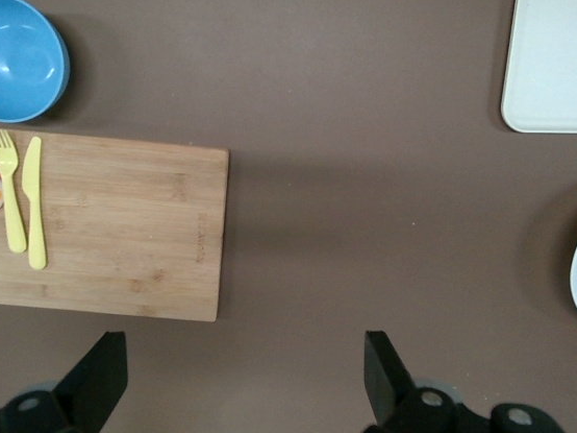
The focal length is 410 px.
**Question:** Compute the distance along the gripper's forward axis from the finger tips to the board at (113, 225).
**Answer:** around 13.8 inches

**Question:** Where's the board at (113, 225) relative to the claw, left or right?
**Answer:** left

